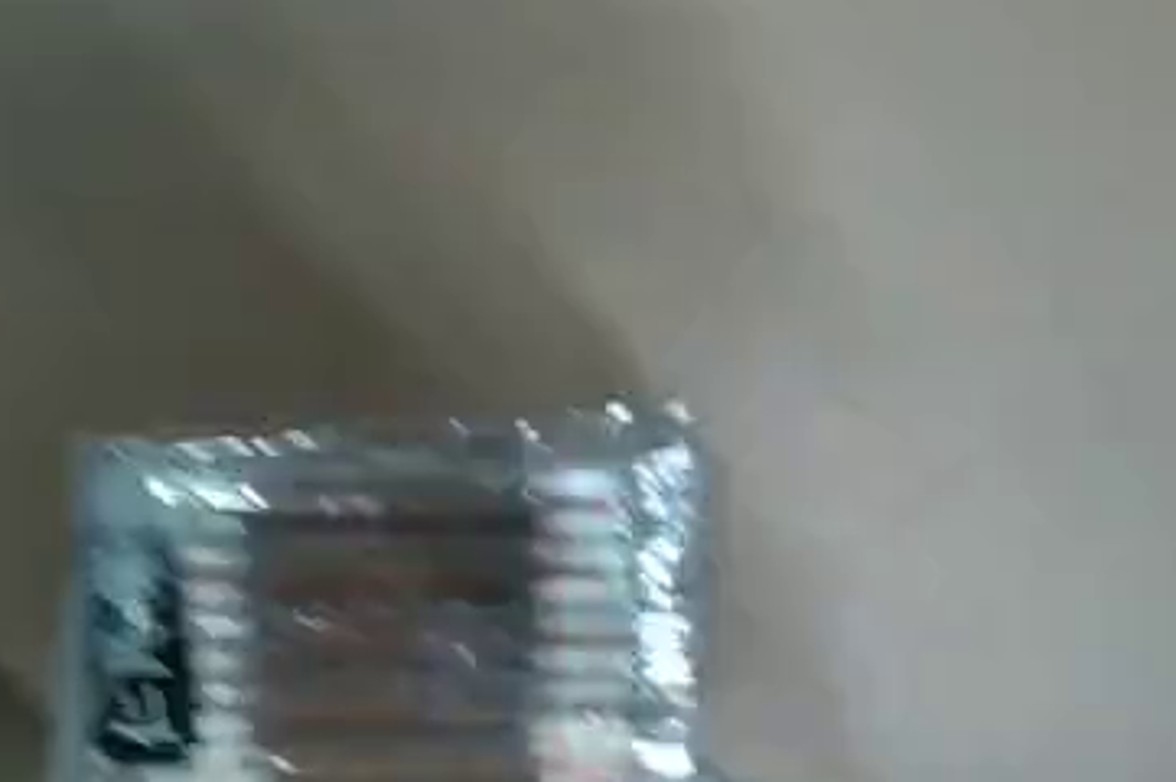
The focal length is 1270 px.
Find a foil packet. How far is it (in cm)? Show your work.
Position in the image: (457, 604)
Edge pixels: (64, 646), (697, 602)
Span in the image = sqrt((697 - 64)**2 + (646 - 602)**2) = 635 px
Actual span ~ 11.0 cm
Distance from the camera = focal length * actual span / span in the image = 1270 * 11.0 / 635 = 22.0 cm
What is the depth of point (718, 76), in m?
0.197
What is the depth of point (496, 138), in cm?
19.9
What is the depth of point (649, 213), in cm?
20.3
